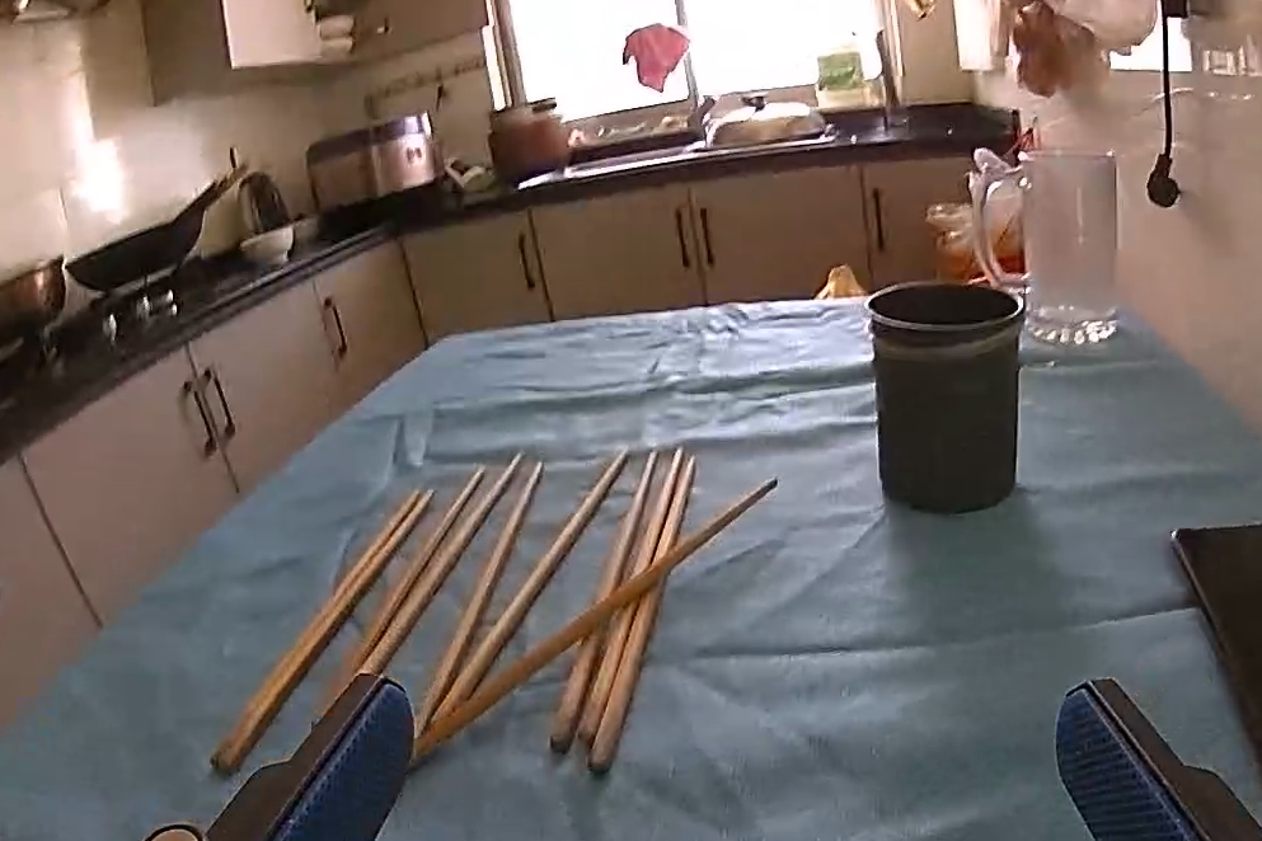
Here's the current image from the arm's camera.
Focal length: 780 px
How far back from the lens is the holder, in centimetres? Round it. 36 centimeters
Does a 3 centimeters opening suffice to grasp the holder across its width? No
